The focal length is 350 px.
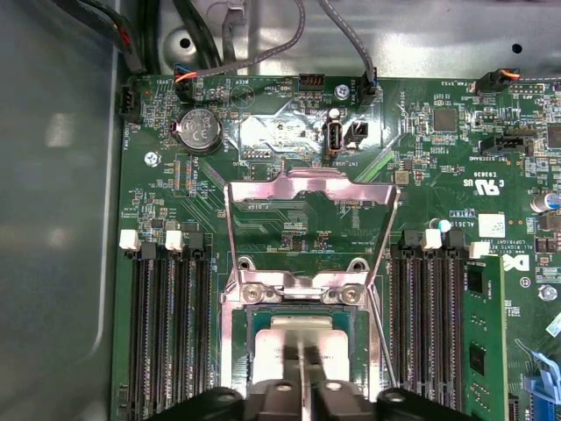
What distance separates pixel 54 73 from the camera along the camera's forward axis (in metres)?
0.13

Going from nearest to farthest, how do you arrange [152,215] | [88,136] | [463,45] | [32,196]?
[32,196]
[88,136]
[152,215]
[463,45]

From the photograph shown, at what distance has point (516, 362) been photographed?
16.5cm

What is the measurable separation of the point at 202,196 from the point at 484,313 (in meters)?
0.14

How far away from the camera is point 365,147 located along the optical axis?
0.17m

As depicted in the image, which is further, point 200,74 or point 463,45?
point 463,45

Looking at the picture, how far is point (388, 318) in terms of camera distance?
164 mm

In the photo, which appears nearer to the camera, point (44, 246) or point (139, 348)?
point (44, 246)

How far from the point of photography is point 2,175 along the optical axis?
0.338ft

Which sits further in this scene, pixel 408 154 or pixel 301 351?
pixel 408 154

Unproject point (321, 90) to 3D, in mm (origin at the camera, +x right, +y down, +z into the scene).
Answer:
(20, -63, 175)

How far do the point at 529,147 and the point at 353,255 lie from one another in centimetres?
10.3

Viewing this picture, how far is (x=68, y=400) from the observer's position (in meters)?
0.14

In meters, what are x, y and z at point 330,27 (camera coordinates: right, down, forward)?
(0.027, -0.104, 0.192)

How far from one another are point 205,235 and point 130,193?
43 mm

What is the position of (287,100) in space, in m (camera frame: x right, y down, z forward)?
(0.003, -0.058, 0.175)

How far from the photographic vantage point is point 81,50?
143mm

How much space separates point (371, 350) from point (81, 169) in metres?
0.15

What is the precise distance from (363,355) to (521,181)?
117mm

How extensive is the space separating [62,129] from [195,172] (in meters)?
0.06

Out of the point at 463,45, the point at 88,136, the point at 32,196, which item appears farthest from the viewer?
the point at 463,45

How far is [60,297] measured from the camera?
0.13m

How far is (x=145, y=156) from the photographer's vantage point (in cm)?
17.2
